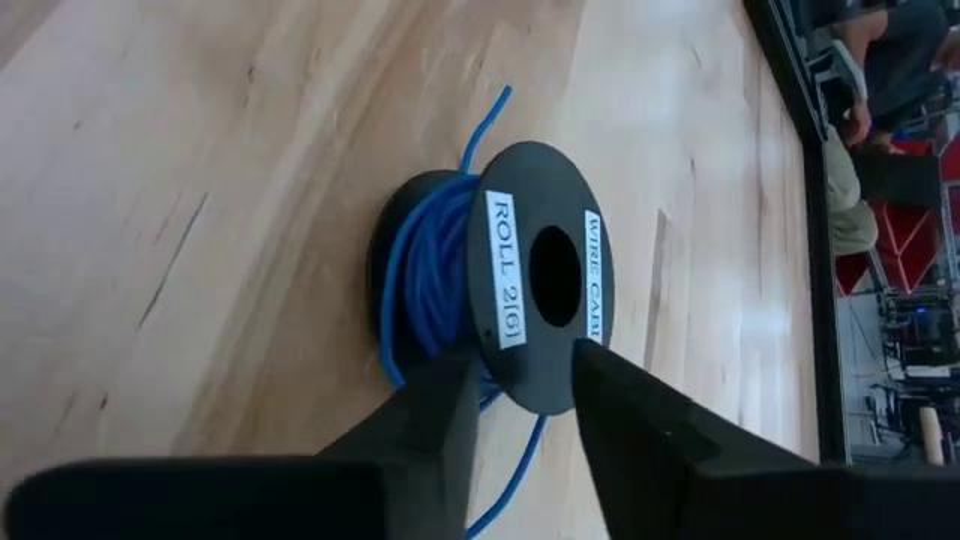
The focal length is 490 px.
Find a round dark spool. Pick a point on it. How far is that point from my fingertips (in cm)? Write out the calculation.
Where the fingertips would meet: at (529, 354), depth ≈ 10.9 cm
Round dark spool: at (531, 173), depth ≈ 11.5 cm
Ahead = object depth − fingertip depth = 11.5 − 10.9 = 0.6 cm
Right of the fingertips ≈ 0.1 cm
Down from the fingertips ≈ -4.2 cm
Straight-line distance = √(ahead² + right² + down²) = √(0.6² + 0.1² + (-4.2)²) = 4.2 cm
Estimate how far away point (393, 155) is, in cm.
13.6
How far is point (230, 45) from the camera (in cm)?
10.7
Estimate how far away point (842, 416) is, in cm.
46.2
